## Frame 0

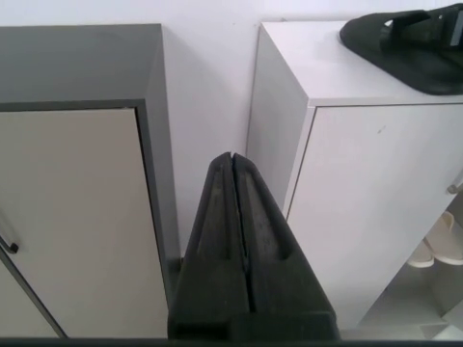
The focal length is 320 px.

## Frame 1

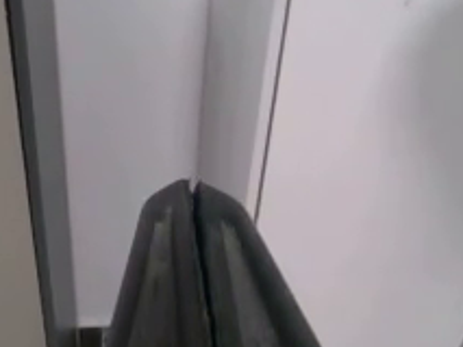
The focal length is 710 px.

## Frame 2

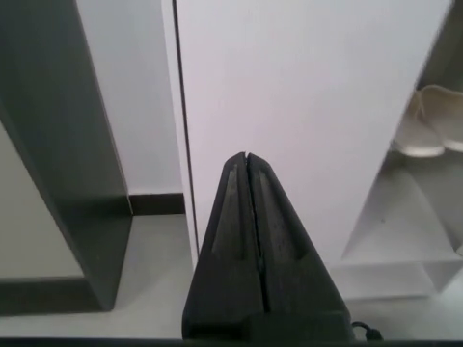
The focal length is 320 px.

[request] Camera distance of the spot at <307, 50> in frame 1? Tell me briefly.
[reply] It's roughly 0.553 m from the lens.
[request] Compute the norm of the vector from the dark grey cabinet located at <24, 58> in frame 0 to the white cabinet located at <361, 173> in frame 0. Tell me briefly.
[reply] My estimate is 0.475 m.
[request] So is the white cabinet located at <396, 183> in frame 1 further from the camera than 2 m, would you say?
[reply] No.
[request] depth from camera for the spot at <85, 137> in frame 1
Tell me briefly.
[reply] Approximately 0.901 m.
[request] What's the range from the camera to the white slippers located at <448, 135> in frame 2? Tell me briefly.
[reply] 0.475 m from the camera.
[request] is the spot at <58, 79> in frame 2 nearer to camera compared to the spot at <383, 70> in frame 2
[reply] No.
